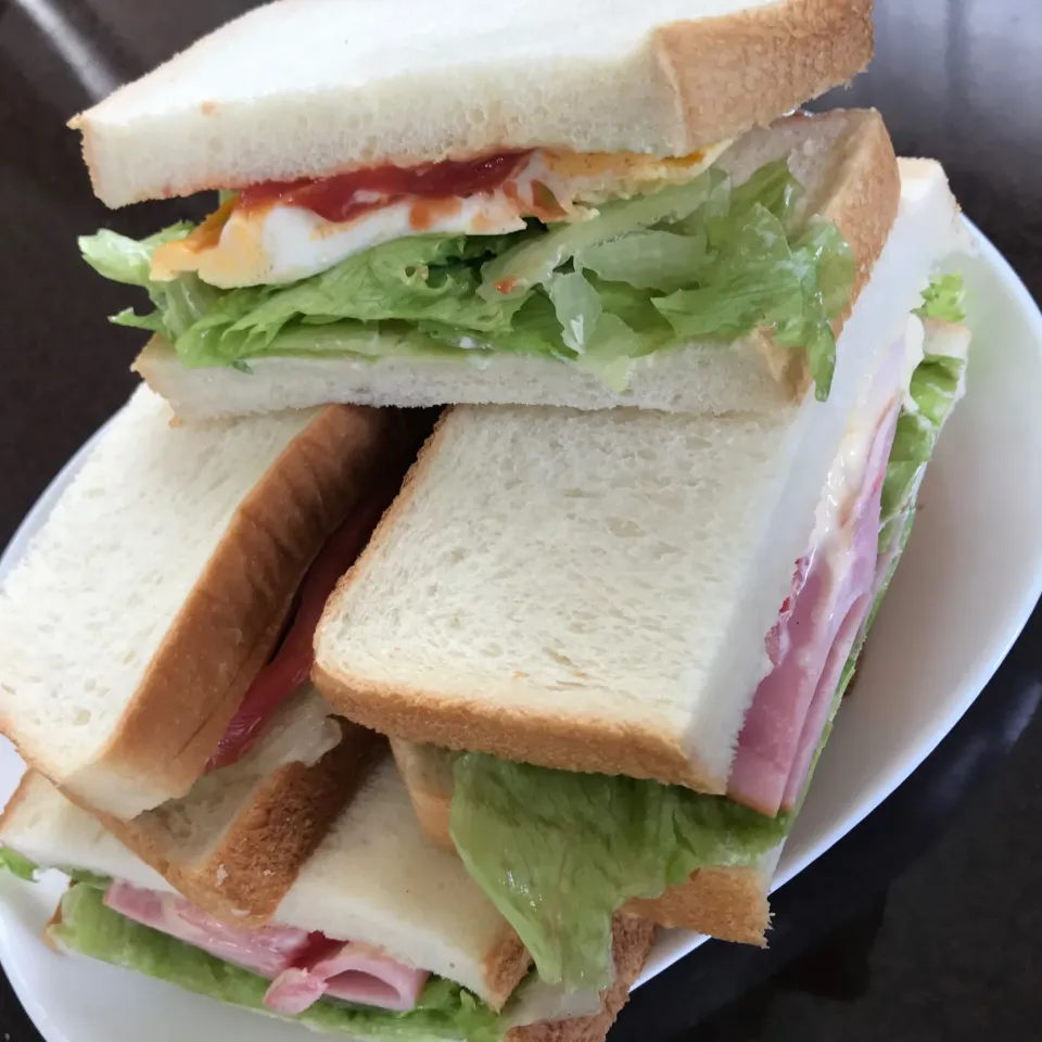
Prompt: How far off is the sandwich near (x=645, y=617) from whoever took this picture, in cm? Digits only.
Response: 22.3

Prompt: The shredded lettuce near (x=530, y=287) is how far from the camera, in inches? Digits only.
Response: 9.1

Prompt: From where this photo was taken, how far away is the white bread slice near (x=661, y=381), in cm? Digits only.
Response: 23.3

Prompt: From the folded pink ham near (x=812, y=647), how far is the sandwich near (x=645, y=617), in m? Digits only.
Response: 0.026

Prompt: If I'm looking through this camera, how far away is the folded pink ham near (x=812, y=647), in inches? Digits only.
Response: 9.0

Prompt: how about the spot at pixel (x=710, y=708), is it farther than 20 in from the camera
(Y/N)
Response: N

